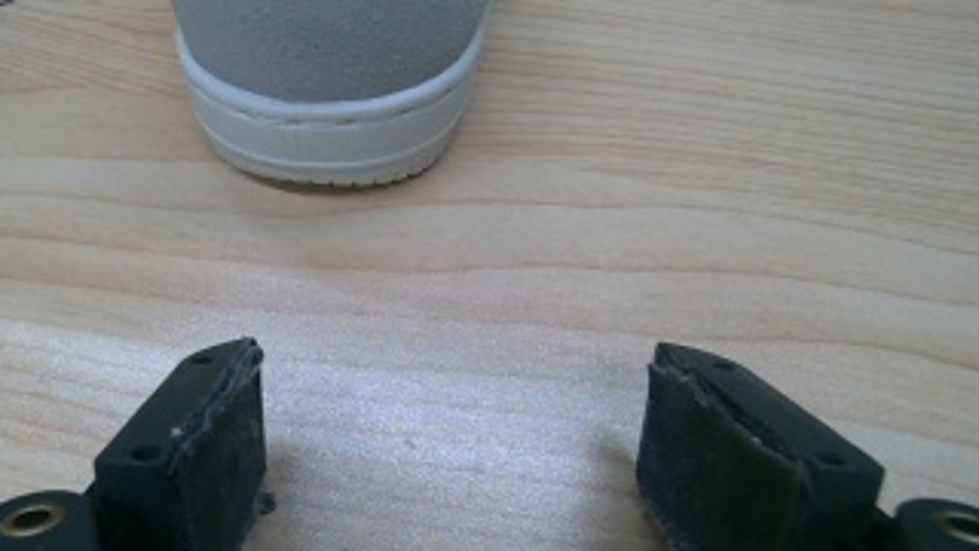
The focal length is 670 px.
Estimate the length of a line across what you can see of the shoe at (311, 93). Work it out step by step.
Real size ~ 5.2 cm
Edge pixels: (191, 93), (469, 93)
Size in pixels = 469 - 191 = 278 px
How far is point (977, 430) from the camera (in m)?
0.112
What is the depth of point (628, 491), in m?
0.106
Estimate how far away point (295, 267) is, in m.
0.126
